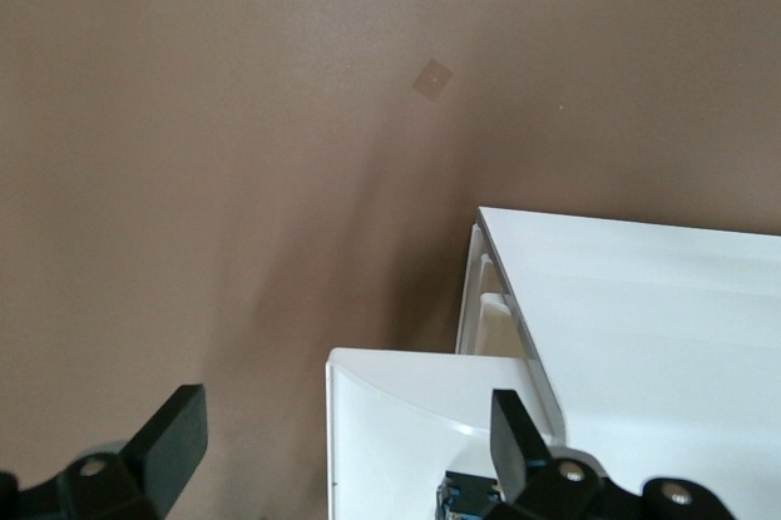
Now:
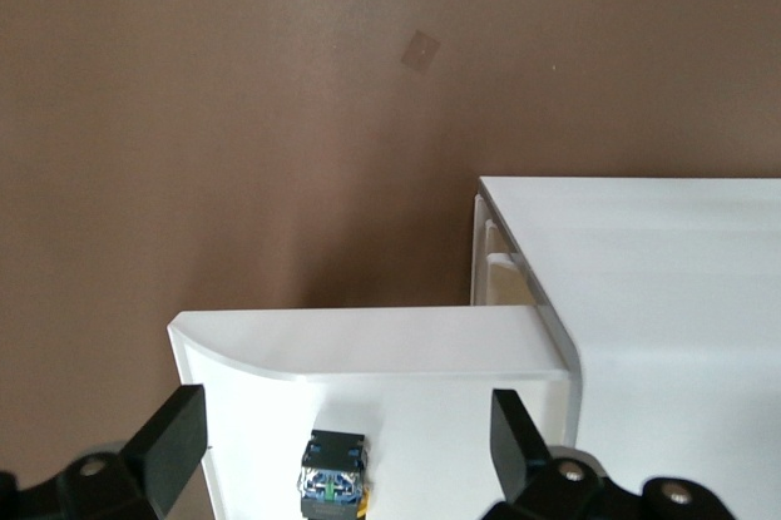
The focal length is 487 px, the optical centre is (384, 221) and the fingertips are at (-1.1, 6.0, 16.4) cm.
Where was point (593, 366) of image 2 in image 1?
[578, 433]
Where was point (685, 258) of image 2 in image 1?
[674, 317]
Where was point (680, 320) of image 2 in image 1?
[666, 386]
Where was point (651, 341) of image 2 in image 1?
[636, 408]
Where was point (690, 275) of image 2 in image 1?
[678, 336]
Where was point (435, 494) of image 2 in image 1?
out of view
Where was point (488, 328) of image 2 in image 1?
[476, 379]
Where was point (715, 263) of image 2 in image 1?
[704, 325]
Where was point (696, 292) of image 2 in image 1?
[683, 356]
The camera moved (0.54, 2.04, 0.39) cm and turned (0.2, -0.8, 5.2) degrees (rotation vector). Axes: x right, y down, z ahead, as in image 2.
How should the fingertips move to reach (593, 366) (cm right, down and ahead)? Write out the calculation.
Match in image 1: (578, 433)
Lens distortion: small
Corrected for the turn = (578, 433) rotated by (-0.2, 0.8, -5.2) degrees = (605, 417)
Shift in y = 417 − 366 = 51 px
Pixels from centre = 417 − 221 = 196 px
Depth = (focal length × move down − pixels from centre × move ahead) ÷ shift = (487 × 2.04 − 196 × 0.39) ÷ 51 = (993.48 − 76.44) ÷ 51 = 917.04 ÷ 51 = 18.0 cm
Right of the camera = (x − centre x) × depth ÷ focal length = (593 − 384) × 18.0 ÷ 487 = 7.7 cm
Down from the camera = (y − centre y) × depth ÷ focal length = (366 − 221) × 18.0 ÷ 487 = 5.4 cm
Offset = (right, down, depth) − fingertips = (7.7, 5.4, 18.0) − (-1.1, 6.0, 16.4) = (8.8, -0.6, 1.6) cm
Between the fingers? no
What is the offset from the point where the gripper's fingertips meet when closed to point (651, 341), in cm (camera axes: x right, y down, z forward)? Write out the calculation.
Match in image 1: (636, 408)
Lens distortion: small
Corrected for the turn = (636, 408) rotated by (-0.2, 0.8, -5.2) degrees = (661, 387)
Shift in y = 387 − 341 = 46 px
Pixels from centre = 387 − 221 = 166 px
Depth = (focal length × move down − pixels from centre × move ahead) ÷ shift = (487 × 2.04 − 166 × 0.39) ÷ 46 = (993.48 − 64.74) ÷ 46 = 928.74 ÷ 46 = 20.2 cm
Right of the camera = (x − centre x) × depth ÷ focal length = (651 − 384) × 20.2 ÷ 487 = 11.1 cm
Down from the camera = (y − centre y) × depth ÷ focal length = (341 − 221) × 20.2 ÷ 487 = 5.0 cm
Offset = (right, down, depth) − fingertips = (11.1, 5.0, 20.2) − (-1.1, 6.0, 16.4) = (12.2, -1.0, 3.8) cm
Between the fingers? no
